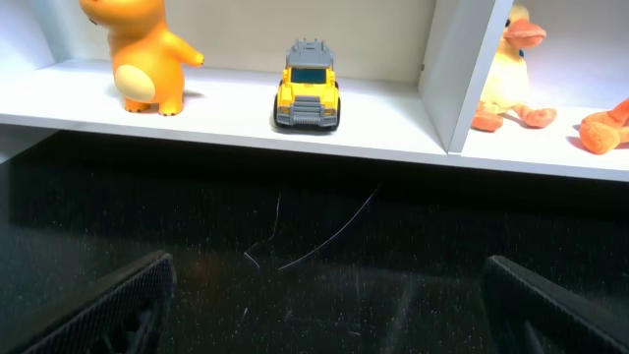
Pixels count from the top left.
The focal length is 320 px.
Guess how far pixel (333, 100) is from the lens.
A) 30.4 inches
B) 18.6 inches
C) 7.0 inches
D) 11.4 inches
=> D
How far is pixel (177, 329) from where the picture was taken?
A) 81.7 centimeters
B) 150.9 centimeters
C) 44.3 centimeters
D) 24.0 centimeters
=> D
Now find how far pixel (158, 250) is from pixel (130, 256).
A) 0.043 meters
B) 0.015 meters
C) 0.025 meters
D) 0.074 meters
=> C
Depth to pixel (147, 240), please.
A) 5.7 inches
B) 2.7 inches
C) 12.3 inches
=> C
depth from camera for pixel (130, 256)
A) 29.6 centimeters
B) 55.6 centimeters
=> A
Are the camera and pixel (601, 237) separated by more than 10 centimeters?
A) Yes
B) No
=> A
